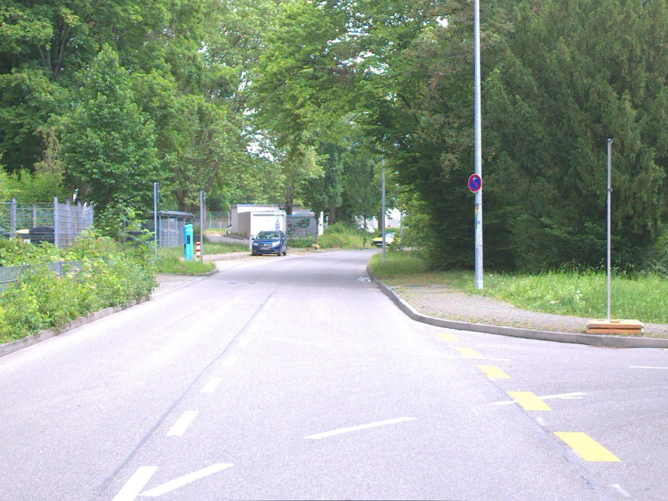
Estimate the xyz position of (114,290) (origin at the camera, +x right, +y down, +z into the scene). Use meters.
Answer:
(-4.00, 0.73, 26.04)

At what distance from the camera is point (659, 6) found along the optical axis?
3470 centimetres

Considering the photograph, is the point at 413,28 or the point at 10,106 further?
the point at 10,106

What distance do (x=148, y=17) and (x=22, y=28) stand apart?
298 inches

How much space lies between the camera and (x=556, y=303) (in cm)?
2666

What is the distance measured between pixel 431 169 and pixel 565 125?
12111 mm

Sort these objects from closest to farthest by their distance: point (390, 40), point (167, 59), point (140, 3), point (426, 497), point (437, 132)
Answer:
point (426, 497), point (390, 40), point (437, 132), point (140, 3), point (167, 59)

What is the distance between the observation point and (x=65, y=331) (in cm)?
2063

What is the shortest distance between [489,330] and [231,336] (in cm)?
461

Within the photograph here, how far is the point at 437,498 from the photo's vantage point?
8.49 m

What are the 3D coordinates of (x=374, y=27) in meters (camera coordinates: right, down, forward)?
(1.28, -7.02, 45.27)

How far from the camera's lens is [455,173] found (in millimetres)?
46212

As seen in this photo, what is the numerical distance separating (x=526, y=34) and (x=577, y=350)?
19.2 m

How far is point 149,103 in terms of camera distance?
6965cm

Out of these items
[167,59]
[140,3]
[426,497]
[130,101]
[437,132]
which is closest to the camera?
[426,497]

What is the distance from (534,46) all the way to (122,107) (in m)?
24.3

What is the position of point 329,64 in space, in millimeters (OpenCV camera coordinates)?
(-153, -6076, 46888)

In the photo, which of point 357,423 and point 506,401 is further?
point 506,401

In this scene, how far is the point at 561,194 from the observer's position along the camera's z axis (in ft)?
118

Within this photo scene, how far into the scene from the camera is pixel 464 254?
48.7 meters

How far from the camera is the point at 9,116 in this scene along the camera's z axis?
69.9m

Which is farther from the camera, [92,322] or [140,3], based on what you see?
[140,3]

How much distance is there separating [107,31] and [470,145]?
3271cm
